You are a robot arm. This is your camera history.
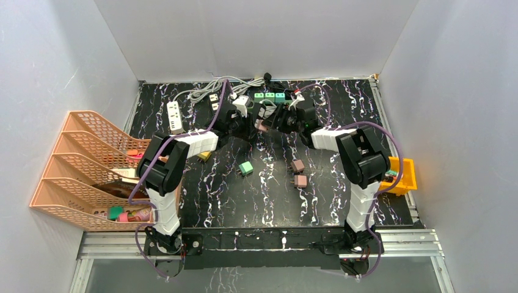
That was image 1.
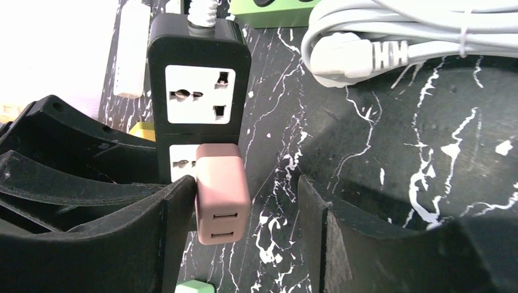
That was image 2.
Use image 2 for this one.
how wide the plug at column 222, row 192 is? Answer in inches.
1.1 inches.

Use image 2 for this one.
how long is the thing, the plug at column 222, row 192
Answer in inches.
2.2 inches.

